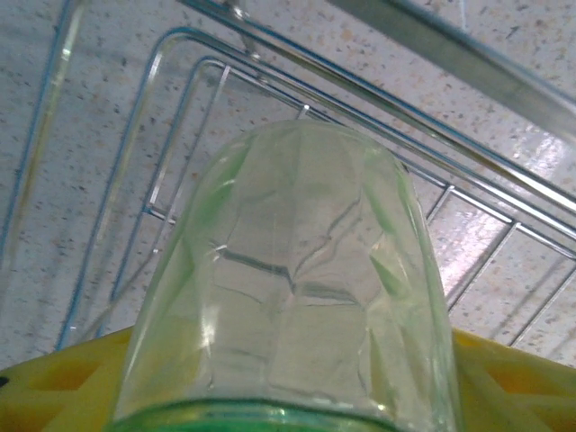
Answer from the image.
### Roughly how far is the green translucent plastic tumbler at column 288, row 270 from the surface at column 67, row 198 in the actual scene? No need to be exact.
The real-world distance between the green translucent plastic tumbler at column 288, row 270 and the surface at column 67, row 198 is approximately 157 mm.

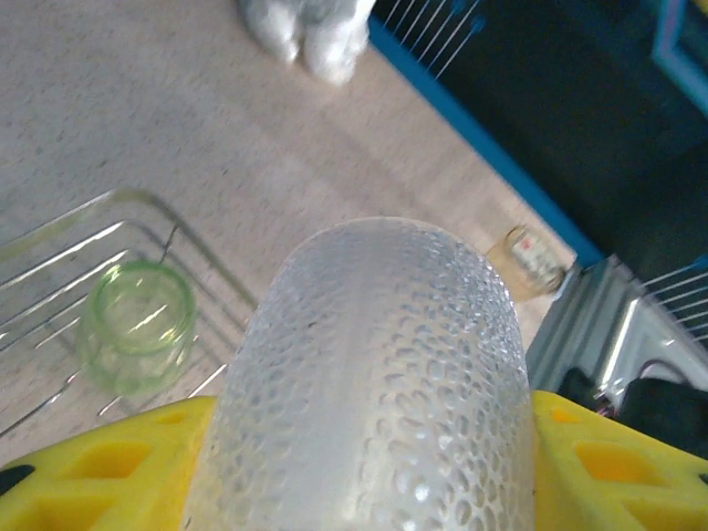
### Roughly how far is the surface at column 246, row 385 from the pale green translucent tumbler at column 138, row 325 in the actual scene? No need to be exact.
The real-world distance between the surface at column 246, row 385 and the pale green translucent tumbler at column 138, row 325 is approximately 188 mm.

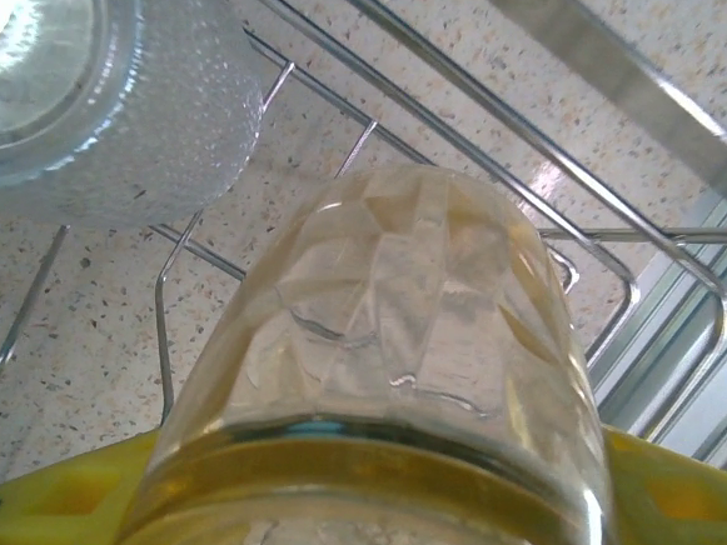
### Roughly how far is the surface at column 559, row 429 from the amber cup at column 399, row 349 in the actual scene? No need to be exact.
The real-world distance between the surface at column 559, row 429 and the amber cup at column 399, row 349 is approximately 24 mm.

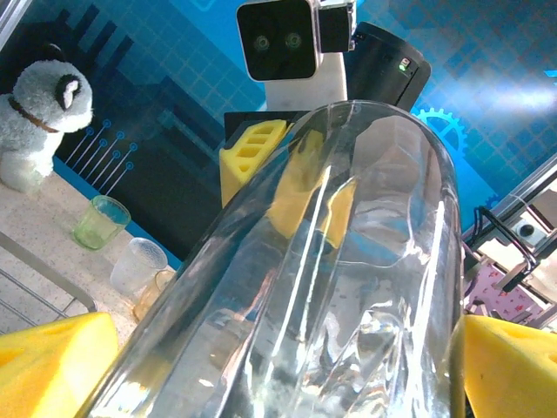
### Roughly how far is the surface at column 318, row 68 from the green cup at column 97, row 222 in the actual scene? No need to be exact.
The real-world distance between the surface at column 318, row 68 and the green cup at column 97, row 222 is approximately 525 mm.

